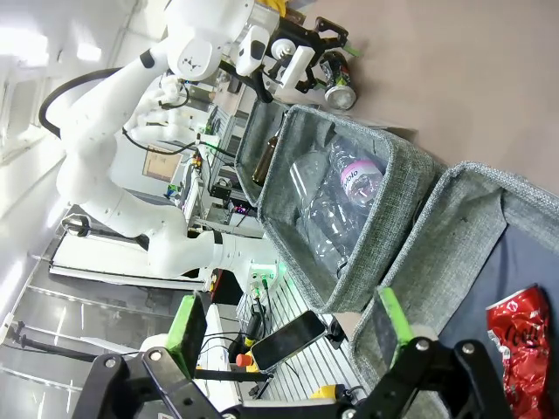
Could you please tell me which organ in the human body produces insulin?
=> The pancreas
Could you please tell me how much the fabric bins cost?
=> Sorry, the photo can't show that.
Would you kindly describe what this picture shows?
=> A white robot arm reaches over a table beside grey fabric bins, one holding clear plastic bottles and another a crumpled red item, with a lab-like room in the background.
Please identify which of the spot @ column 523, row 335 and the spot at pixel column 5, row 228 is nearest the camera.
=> Going with the spot @ column 523, row 335.
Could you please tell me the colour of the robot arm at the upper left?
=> White
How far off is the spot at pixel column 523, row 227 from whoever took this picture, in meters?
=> About 0.222 meters from the camera.
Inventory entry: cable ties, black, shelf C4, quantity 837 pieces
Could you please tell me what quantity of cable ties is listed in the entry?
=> 837 pieces
